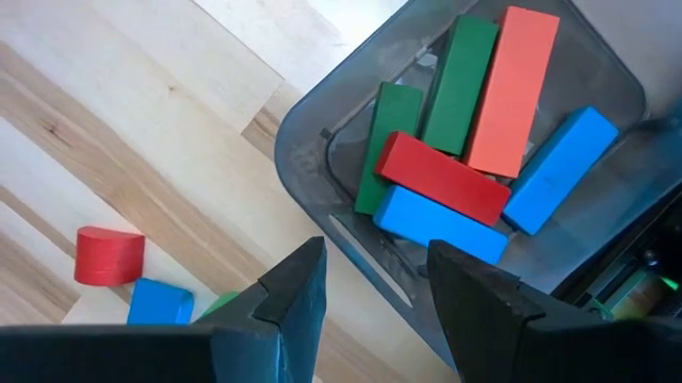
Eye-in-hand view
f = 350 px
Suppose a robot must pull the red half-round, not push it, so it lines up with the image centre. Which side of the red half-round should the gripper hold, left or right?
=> right
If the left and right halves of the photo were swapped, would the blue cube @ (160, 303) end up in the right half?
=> yes
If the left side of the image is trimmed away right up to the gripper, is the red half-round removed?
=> yes
